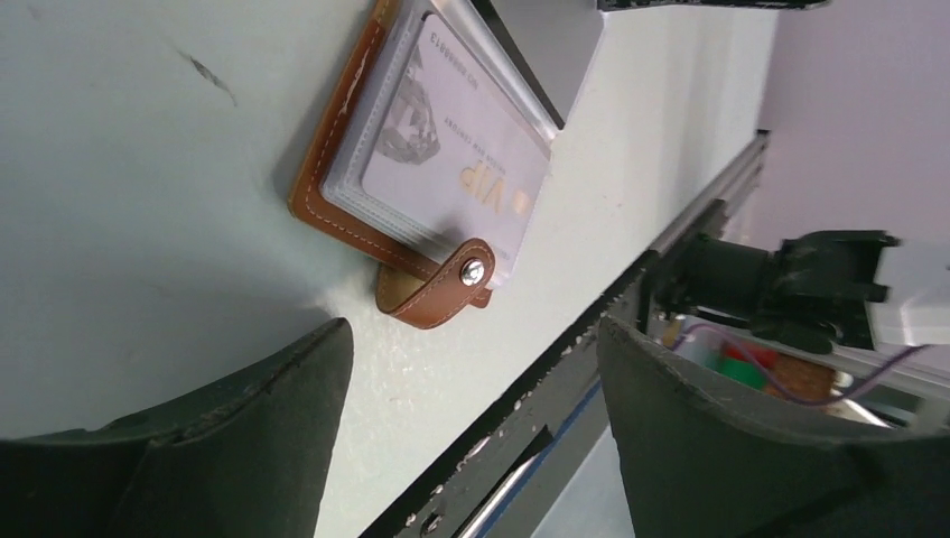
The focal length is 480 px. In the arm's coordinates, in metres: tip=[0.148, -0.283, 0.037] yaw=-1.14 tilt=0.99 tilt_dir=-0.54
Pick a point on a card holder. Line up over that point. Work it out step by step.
Card holder: at (427, 290)
Where the gripper would land: (432, 313)
Gap right in the picture ≈ -0.003 m
Gap up in the picture ≈ 0.009 m
Picture right, in the arm's axes = (cos(yaw), sin(yaw)) = (cos(-1.14), sin(-1.14)) = (0.418, -0.909)
Picture up, in the arm's axes = (-sin(yaw), cos(yaw)) = (0.909, 0.418)
Move = gap right * picture right + gap up * picture up = -0.003 * (0.418, -0.909) + 0.009 * (0.909, 0.418) = (0.007, 0.006) m
Target = tip + move = (0.148, -0.283) + (0.007, 0.006) = (0.155, -0.277) m
Length of the move = sqrt(0.007^2 + 0.006^2) = 0.009 m
Lined up to begin with (within 0.02 m)? 0.009 < 0.02, so yes
